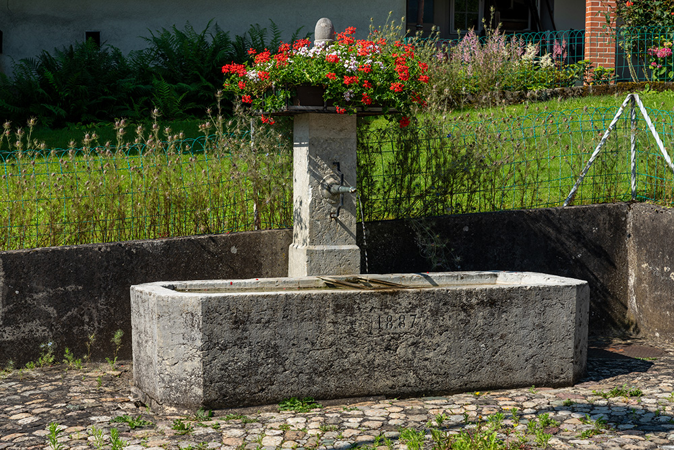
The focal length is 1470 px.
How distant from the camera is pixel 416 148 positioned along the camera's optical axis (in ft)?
44.1

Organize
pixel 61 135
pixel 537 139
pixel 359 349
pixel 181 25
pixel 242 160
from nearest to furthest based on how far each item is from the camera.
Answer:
pixel 359 349, pixel 242 160, pixel 537 139, pixel 61 135, pixel 181 25

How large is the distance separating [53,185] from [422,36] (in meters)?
20.9

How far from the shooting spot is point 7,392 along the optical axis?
1024 centimetres

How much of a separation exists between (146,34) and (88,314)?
15955 mm

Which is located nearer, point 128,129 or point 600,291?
point 600,291

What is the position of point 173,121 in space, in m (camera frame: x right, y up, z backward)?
(-2.55, 1.62, -22.95)

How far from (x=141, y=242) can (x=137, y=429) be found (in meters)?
3.21

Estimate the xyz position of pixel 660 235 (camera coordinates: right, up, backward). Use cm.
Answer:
(293, -9, -1334)

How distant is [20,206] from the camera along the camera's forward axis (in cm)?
1191

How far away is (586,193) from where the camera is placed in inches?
575

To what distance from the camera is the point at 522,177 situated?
46.8ft

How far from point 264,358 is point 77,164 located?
617 centimetres

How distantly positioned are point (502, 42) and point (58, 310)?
13976 mm

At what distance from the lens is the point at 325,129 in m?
11.1

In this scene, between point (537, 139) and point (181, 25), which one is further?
point (181, 25)

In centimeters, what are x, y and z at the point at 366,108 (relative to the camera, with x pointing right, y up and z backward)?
(22, 87, -1102)

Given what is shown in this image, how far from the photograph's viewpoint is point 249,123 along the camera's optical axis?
13586 millimetres

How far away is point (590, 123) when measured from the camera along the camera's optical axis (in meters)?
15.8

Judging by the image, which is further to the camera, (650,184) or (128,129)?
(128,129)

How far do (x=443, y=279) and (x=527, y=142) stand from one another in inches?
133

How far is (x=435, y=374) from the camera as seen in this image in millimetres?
10172

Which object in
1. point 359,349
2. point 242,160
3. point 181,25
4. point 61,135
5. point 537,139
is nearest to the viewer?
point 359,349
